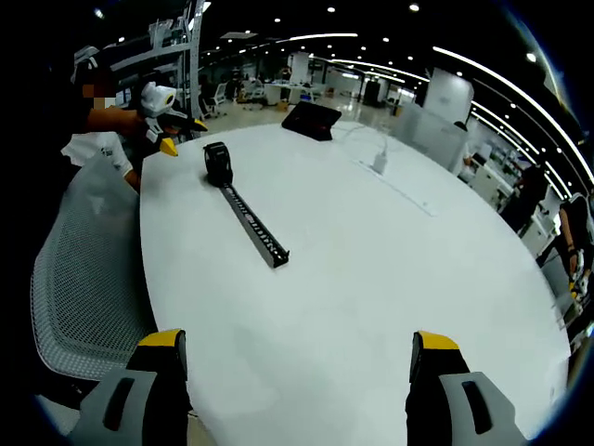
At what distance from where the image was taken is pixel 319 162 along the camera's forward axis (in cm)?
48.3

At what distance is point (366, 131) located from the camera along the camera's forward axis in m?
0.778

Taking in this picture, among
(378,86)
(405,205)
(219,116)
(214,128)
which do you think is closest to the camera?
(405,205)

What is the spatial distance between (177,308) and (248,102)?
16.749ft

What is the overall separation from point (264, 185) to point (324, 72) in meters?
5.667

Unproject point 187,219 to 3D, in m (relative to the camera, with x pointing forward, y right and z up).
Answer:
(0.311, -0.200, 0.030)

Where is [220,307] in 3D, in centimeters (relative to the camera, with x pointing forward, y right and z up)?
(21.7, -9.6, -8.6)

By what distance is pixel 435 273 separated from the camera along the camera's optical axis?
0.914 feet

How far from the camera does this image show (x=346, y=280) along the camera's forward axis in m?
0.260

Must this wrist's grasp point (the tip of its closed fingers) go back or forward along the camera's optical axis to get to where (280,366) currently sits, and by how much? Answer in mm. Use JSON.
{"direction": "forward", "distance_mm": 53}

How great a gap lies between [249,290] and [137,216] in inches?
13.10

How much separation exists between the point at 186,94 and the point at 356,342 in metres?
1.406

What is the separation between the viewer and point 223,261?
262 millimetres

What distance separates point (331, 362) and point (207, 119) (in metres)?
4.248

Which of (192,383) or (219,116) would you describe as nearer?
(192,383)

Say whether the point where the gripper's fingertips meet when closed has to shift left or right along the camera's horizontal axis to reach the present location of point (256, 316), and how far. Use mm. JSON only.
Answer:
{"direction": "left", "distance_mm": 53}

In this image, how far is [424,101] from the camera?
3036 millimetres

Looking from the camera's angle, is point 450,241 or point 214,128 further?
point 214,128

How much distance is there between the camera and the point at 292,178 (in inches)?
16.29

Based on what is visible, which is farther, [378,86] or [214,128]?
[378,86]

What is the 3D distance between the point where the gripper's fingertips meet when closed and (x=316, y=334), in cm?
9.7

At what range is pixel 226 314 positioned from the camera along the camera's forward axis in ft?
0.694

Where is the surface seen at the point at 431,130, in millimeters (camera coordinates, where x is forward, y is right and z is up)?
(821, 761, 610)

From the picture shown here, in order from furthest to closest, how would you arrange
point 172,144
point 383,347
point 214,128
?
point 214,128 → point 172,144 → point 383,347

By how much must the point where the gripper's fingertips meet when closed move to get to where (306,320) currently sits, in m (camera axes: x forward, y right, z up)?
(0.092, 0.005, -0.037)

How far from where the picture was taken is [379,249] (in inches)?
11.90

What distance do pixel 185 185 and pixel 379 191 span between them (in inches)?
17.47
